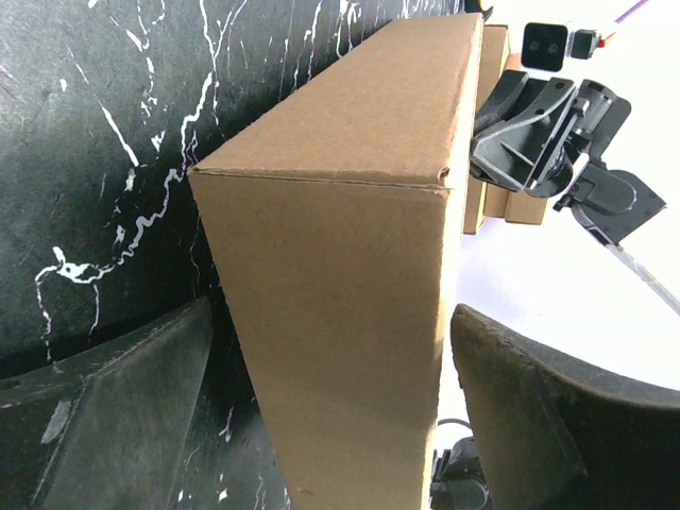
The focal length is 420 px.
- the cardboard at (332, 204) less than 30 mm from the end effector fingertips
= no
